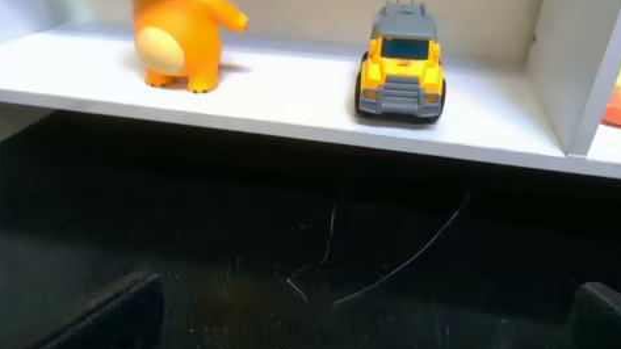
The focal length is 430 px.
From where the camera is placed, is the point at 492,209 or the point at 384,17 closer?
the point at 384,17

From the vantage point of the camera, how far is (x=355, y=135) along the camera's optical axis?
302mm

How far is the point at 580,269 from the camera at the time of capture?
0.990 ft

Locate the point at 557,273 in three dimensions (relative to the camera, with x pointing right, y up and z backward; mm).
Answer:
(183, -74, -300)

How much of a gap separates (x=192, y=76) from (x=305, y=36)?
0.173 m

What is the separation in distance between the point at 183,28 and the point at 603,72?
0.935ft

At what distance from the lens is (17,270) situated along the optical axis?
32.0 cm

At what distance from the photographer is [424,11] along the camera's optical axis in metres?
0.308

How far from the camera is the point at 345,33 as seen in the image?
0.462 m

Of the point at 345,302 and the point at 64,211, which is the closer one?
the point at 345,302

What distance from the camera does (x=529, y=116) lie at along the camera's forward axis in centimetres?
31.8

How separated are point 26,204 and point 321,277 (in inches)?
10.56

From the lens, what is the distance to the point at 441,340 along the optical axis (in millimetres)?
258

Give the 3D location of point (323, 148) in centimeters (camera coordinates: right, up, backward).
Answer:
(1.5, 2.7, -45.3)

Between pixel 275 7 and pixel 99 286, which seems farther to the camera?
pixel 275 7

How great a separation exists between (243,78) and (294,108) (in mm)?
80

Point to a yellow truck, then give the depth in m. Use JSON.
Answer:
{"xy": [401, 61], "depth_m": 0.284}

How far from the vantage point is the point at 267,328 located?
27.1 cm
